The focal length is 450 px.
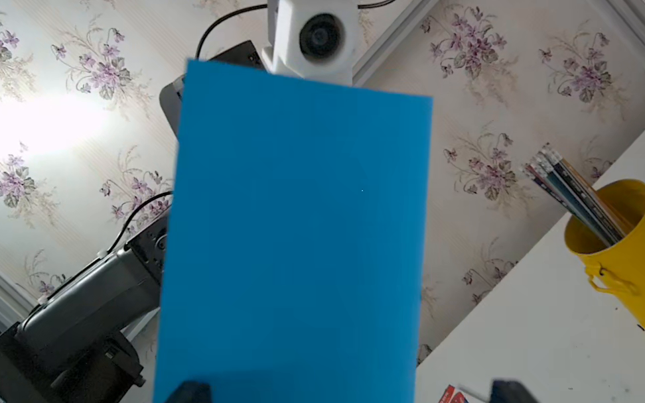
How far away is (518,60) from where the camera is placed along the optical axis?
0.712 m

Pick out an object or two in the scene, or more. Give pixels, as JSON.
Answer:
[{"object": "paper", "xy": [291, 270]}]

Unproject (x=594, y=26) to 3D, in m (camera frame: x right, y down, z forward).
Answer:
(0.450, -0.271, 0.694)

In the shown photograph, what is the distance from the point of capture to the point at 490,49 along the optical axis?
70.9 centimetres

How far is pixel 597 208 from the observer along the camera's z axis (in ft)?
1.467

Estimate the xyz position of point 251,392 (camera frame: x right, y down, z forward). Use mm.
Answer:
(-14, 36, 98)

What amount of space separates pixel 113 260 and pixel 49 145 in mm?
497

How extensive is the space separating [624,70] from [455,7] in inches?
11.86

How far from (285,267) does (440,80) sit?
69.0cm

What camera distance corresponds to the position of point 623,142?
28.76 inches

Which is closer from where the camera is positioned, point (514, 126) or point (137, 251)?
point (137, 251)

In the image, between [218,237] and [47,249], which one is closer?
[218,237]

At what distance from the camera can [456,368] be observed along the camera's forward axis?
67.4 centimetres

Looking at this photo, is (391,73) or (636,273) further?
(391,73)

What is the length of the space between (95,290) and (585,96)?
0.749 metres

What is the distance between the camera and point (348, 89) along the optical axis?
0.092 metres

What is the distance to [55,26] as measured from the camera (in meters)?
0.705

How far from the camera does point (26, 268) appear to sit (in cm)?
79.0
